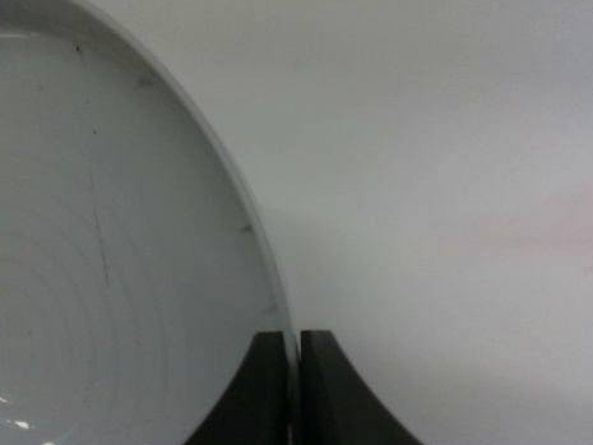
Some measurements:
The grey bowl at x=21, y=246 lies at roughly 0.137 m from the camera.
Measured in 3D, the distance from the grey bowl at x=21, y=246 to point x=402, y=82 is 0.167 m.
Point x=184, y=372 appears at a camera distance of 0.131 m.
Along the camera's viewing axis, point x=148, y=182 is 0.128 m out.
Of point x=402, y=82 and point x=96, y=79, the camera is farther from point x=402, y=82.
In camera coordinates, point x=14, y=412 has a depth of 0.144 m.
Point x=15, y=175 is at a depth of 0.135 m.
